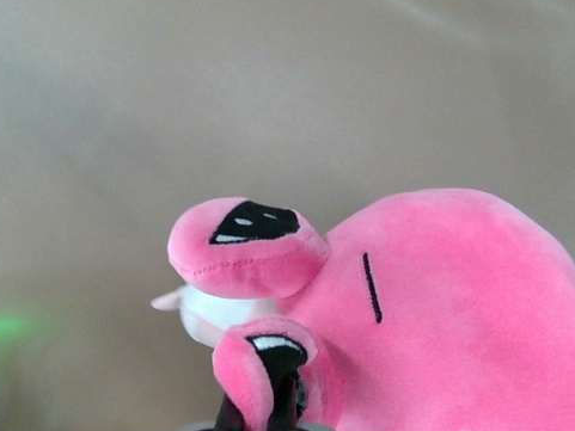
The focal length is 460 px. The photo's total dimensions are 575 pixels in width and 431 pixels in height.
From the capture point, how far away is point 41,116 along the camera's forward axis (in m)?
0.905

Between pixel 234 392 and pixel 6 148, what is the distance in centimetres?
99.0

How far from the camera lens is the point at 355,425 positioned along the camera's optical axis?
0.156 meters

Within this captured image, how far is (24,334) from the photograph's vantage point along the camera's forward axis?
0.836m

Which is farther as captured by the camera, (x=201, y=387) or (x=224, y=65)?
(x=224, y=65)

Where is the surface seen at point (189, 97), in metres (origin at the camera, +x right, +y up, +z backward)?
(-0.158, 0.191, -0.757)

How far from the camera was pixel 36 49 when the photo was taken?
3.083 ft

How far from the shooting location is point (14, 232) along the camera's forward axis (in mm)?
888

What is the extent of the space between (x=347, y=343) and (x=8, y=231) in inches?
36.27

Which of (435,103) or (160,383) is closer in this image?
(435,103)

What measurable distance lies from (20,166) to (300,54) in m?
0.602

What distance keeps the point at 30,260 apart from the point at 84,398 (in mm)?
280

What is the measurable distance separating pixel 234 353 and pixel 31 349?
0.843 metres

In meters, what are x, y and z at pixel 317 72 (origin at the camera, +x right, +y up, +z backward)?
(0.043, 0.204, -0.665)

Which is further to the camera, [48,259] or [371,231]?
[48,259]

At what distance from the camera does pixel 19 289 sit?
858 millimetres

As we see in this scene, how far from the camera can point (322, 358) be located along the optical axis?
0.154m

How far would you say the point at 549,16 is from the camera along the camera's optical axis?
54.8cm

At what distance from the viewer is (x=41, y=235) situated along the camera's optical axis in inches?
33.64

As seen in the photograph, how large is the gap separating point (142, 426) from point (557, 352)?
2.254 ft

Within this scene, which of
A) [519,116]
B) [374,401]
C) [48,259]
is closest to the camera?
[374,401]

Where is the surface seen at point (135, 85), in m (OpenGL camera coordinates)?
(-0.263, 0.225, -0.811)

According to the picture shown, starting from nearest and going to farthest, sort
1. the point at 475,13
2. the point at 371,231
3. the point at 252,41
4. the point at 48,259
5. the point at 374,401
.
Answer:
the point at 374,401 → the point at 371,231 → the point at 475,13 → the point at 252,41 → the point at 48,259
